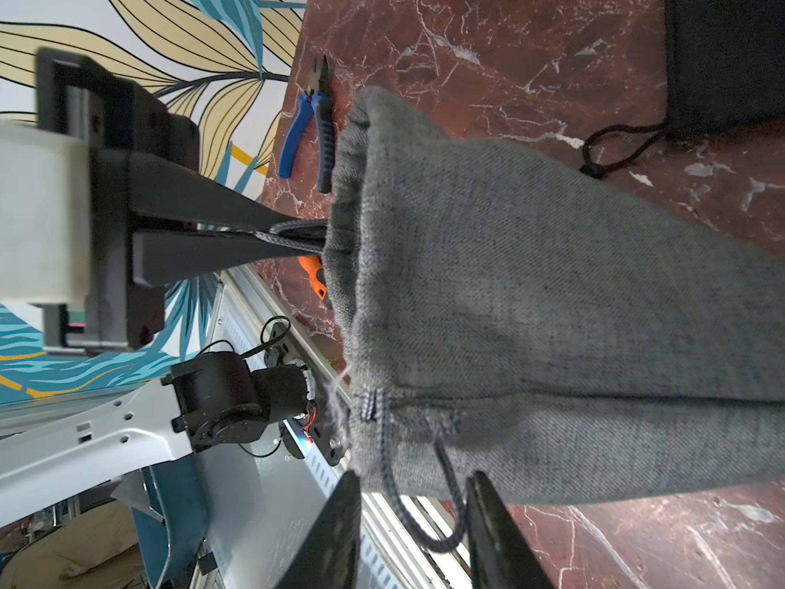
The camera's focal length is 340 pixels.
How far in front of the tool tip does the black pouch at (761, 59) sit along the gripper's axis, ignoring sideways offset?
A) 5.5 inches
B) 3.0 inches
A
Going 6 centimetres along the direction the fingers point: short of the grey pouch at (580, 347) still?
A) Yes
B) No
B
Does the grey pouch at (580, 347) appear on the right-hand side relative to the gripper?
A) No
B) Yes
B
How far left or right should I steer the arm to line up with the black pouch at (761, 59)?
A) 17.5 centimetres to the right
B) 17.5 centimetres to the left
A
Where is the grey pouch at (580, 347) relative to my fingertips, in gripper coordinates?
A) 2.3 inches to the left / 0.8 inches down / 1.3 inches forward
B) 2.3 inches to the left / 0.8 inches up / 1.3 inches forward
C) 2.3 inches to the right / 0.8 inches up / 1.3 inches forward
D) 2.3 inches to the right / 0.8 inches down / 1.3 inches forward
C
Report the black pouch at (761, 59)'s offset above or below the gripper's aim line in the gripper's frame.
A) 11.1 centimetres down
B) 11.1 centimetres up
B
